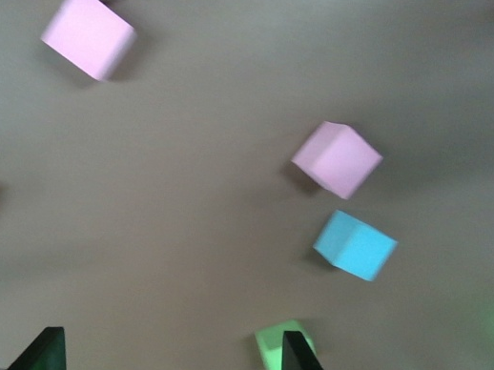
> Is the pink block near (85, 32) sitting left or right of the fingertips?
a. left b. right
a
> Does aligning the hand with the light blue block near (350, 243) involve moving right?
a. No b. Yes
b
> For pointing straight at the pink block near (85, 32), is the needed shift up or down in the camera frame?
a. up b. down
a
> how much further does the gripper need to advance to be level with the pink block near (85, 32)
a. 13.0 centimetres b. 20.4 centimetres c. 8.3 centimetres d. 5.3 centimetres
b
